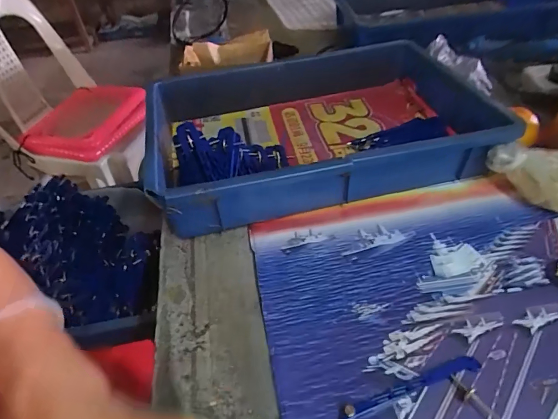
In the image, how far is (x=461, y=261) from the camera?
15.20 inches

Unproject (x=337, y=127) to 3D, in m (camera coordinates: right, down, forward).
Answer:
(0.090, -0.126, 0.576)

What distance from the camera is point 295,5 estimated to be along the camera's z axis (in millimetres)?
1047

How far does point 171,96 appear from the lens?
24.78 inches

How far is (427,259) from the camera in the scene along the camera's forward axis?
39.0 cm

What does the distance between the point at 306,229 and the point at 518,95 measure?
45.6 centimetres

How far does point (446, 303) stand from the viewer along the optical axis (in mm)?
353

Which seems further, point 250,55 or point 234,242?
point 250,55

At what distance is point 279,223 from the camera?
17.39 inches

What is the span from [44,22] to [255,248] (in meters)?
1.284

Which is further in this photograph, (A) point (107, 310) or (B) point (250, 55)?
(B) point (250, 55)

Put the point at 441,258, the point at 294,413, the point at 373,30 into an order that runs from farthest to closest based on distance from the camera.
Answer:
1. the point at 373,30
2. the point at 441,258
3. the point at 294,413

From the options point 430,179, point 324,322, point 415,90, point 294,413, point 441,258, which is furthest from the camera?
point 415,90

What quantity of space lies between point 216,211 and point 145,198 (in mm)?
314

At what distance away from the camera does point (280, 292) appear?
0.370 metres

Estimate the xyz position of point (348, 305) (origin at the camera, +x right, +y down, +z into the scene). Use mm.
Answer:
(66, 91, 356)

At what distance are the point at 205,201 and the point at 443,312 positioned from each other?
250mm

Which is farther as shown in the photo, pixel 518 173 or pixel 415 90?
pixel 415 90

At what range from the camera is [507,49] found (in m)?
0.674

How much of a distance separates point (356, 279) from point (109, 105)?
121.5 centimetres

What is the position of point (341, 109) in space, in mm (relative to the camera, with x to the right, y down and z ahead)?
(102, -164, 615)

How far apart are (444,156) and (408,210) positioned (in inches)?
2.87

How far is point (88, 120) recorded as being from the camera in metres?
1.282
